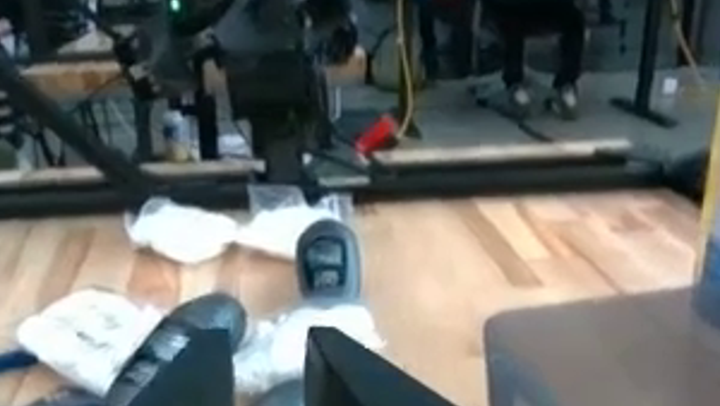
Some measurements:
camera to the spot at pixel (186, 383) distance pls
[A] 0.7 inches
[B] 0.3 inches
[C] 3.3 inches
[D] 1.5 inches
C

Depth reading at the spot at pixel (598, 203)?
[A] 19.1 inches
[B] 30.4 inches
B

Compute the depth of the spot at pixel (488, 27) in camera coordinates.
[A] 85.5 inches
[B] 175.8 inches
B

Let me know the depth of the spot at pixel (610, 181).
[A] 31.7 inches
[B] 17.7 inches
A

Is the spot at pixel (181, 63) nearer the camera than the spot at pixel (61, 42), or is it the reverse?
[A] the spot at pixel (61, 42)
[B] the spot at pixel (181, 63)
B

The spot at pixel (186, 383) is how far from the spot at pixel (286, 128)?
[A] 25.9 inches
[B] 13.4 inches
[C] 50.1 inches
A

